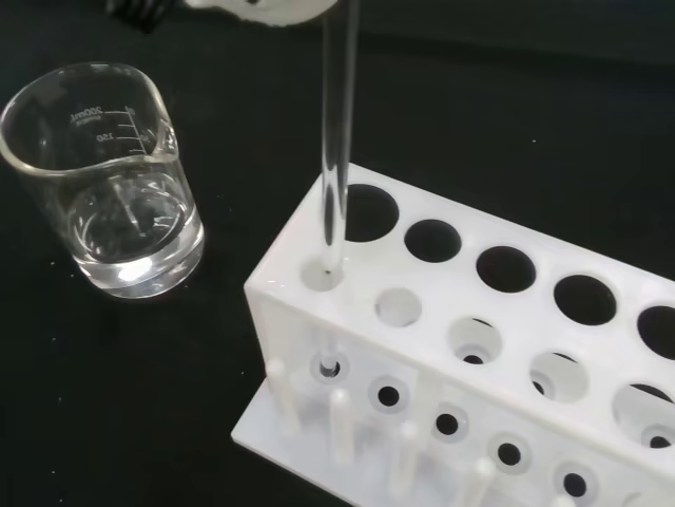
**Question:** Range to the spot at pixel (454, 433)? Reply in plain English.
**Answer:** Looks like 0.284m.

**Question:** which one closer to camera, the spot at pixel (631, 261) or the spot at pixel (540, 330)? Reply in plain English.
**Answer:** The spot at pixel (540, 330) is closest.

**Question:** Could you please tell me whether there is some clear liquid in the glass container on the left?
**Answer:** Yes, there is some clear liquid in it.

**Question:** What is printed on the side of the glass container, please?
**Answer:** White volume lines and numbers

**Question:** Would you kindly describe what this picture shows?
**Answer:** A clear glass tube is held upright in a hole of a white test tube rack, with a glass beaker of clear liquid beside it on a black surface.

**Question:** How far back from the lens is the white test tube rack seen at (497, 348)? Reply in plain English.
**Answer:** Approximately 0.221m.

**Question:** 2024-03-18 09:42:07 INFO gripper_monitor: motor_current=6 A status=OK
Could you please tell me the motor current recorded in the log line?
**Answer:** 6 A

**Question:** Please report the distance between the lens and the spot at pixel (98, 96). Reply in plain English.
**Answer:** The camera is 0.297m from the spot at pixel (98, 96).

